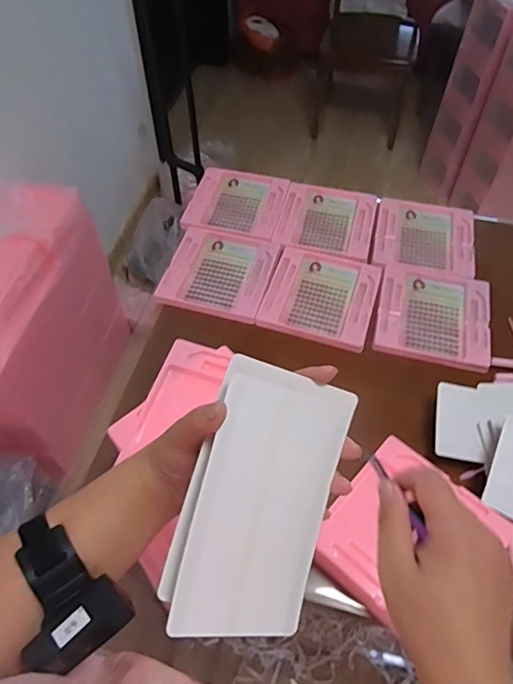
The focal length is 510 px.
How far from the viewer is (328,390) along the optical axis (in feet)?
1.277

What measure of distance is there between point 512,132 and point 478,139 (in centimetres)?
22.0

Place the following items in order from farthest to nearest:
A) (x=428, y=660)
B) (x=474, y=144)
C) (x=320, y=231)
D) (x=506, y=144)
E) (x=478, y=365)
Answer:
(x=474, y=144)
(x=506, y=144)
(x=320, y=231)
(x=478, y=365)
(x=428, y=660)

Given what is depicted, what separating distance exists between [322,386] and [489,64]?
2.016 meters

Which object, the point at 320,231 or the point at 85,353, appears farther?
the point at 85,353

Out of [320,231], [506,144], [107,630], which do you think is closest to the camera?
[107,630]

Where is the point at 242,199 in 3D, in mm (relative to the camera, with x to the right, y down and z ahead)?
(-30, -310, 1107)

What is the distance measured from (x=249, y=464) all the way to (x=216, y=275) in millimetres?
656

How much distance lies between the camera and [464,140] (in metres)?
2.151

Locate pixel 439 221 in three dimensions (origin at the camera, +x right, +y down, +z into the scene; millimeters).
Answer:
(380, -250, 1057)

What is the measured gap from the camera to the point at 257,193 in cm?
110.9

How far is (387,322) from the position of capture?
0.884 m

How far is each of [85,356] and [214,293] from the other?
2.625 feet

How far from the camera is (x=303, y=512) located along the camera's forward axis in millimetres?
386

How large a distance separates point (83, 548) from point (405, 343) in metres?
0.636

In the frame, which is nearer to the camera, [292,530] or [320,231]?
[292,530]

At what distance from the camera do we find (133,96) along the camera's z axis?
6.806 ft

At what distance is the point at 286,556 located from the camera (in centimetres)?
37.9

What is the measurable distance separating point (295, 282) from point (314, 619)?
91.7 cm

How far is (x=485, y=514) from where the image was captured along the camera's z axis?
648 millimetres

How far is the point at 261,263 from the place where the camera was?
3.164ft

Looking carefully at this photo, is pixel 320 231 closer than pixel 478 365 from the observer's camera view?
No

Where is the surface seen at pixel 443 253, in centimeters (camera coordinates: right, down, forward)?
(36.5, -17.3, 99.6)
